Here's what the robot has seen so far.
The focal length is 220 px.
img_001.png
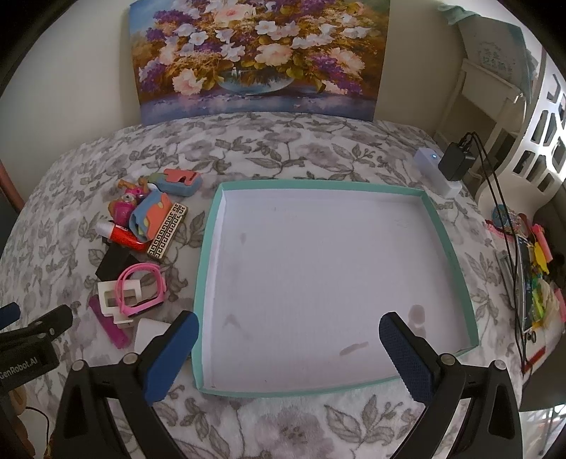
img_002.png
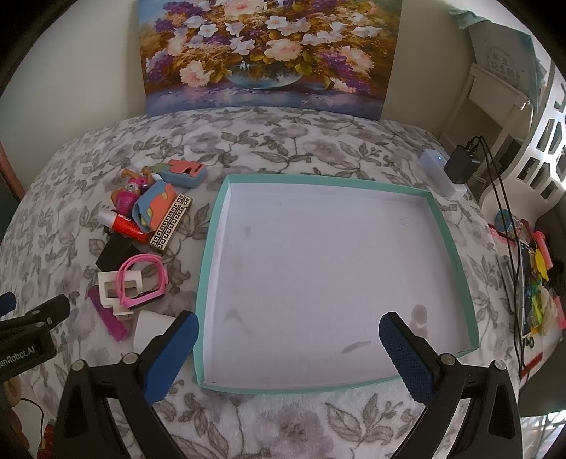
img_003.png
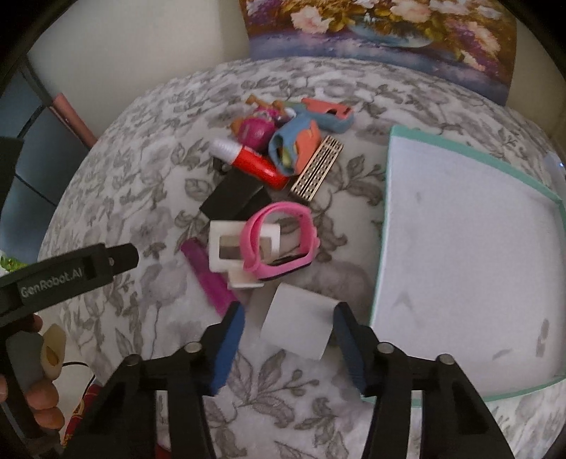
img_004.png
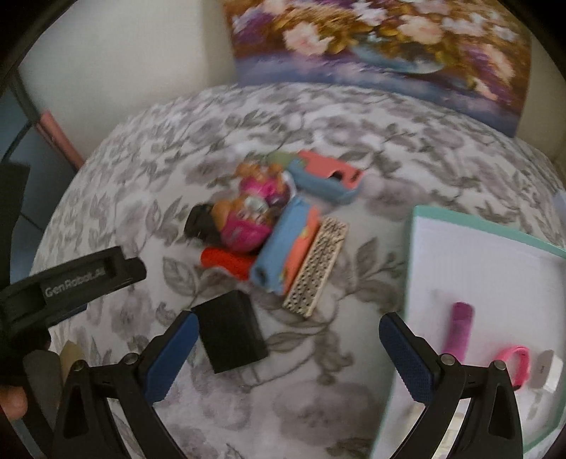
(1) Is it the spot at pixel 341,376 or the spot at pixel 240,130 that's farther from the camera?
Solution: spot at pixel 240,130
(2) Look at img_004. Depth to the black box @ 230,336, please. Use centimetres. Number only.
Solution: 13.3
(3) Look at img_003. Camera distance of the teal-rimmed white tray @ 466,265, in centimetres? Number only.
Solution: 13.7
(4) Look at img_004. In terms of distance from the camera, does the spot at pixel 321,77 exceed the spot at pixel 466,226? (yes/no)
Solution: yes
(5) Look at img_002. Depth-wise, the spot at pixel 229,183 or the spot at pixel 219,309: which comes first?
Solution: spot at pixel 219,309
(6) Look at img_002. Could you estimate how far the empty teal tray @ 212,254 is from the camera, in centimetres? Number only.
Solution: 20.5
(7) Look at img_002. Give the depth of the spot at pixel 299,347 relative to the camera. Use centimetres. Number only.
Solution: 18.4
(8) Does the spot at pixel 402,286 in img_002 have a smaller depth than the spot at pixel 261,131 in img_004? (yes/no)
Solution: yes
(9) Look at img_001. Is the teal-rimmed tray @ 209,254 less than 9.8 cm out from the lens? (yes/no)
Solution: no
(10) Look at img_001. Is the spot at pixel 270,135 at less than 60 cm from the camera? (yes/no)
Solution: yes
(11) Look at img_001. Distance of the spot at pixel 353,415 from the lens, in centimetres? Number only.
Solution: 15.2
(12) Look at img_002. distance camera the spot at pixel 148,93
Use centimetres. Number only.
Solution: 36.0
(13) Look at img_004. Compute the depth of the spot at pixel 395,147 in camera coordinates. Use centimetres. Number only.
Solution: 21.5
